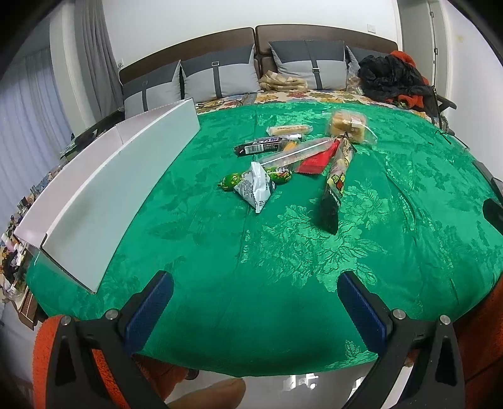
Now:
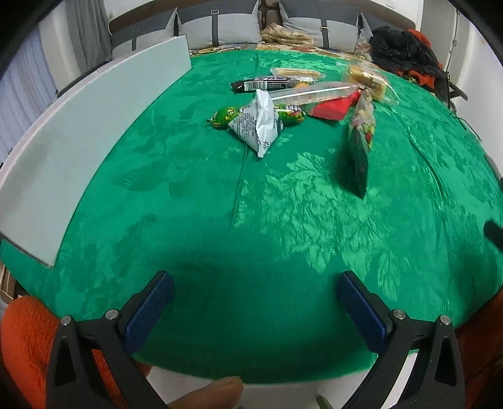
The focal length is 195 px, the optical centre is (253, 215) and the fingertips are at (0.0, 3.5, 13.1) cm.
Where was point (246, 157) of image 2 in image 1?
[248, 213]
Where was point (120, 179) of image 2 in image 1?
[154, 230]
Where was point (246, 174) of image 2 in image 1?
[248, 226]
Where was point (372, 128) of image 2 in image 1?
[342, 177]
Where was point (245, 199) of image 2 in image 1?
[247, 244]
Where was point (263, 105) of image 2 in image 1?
[256, 174]
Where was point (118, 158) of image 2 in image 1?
[149, 212]
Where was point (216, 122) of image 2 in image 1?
[225, 186]
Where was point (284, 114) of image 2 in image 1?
[274, 176]
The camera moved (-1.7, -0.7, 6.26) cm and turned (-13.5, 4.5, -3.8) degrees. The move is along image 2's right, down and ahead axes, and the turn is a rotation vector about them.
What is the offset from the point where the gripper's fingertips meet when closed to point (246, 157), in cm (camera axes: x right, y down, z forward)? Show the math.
In image 1: (248, 213)
Lens distortion: small
Without the rotation = (248, 213) rotated by (13.5, -4.5, 3.8) degrees = (234, 165)
Shift in x = 234 − 246 = -12 px
Pixels from centre = 234 − 253 = -19 px
Depth = (focal length × move right − pixels from centre × move ahead) / shift = (195 × (-1.7) − (-19) × 6.26) / (-12) = (-331.5 − (-118.94)) / (-12) = -212.56 / (-12) = 17.7 cm
Right of the camera ≈ -0.7 cm
Down from the camera ≈ -5.5 cm
From the fingertips = (right, down, depth) − fingertips = (-0.7, -5.5, 17.7) − (0.0, 3.5, 13.1) = (-0.7, -9.0, 4.6) cm
If I closed now, would that point be between the fingertips? no
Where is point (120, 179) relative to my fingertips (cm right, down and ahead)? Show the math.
In image 1: (154, 230)
Lens distortion: too large to triangulate
Estimated depth ≈ 16.8 cm
Right of the camera ≈ -14.1 cm
Down from the camera ≈ -3.8 cm
From the fingertips = (right, down, depth) − fingertips = (-14.1, -3.8, 16.8) − (0.0, 3.5, 13.1) = (-14.1, -7.3, 3.7) cm
If I closed now, would that point be between the fingertips? no
